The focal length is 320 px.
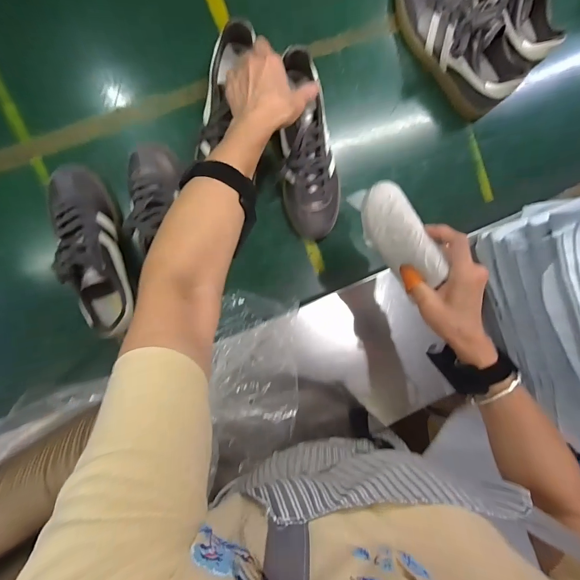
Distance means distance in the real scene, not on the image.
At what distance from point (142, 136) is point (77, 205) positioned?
6.43 inches

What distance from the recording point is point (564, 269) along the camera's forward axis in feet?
1.406

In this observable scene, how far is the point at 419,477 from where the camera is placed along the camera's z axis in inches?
11.92

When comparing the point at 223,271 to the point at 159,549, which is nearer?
the point at 159,549

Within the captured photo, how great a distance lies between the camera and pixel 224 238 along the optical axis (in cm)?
29.9

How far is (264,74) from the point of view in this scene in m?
0.366

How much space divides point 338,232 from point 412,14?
14.47 inches

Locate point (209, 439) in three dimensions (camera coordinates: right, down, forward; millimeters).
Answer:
(-53, 98, 211)

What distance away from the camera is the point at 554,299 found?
0.454 metres

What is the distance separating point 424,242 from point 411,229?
0.022 m

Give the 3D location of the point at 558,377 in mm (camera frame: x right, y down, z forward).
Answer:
(441, 144, 526)

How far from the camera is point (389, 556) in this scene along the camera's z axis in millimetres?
207

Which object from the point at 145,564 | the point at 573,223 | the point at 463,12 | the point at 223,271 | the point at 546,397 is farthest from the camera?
the point at 546,397

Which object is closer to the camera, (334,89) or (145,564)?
(145,564)

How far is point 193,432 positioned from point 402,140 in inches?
21.68

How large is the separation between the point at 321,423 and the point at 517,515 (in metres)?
0.335

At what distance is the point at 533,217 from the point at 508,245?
50 mm

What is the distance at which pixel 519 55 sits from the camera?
1.673 ft

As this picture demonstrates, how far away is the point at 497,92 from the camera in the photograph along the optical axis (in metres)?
0.504

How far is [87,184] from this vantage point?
47.2 cm

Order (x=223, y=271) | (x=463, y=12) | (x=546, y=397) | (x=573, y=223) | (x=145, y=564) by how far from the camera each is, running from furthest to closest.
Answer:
(x=546, y=397), (x=463, y=12), (x=573, y=223), (x=223, y=271), (x=145, y=564)

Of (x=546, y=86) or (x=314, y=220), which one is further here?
(x=546, y=86)

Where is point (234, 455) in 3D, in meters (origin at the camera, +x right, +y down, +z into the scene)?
(-0.089, 0.267, 0.516)
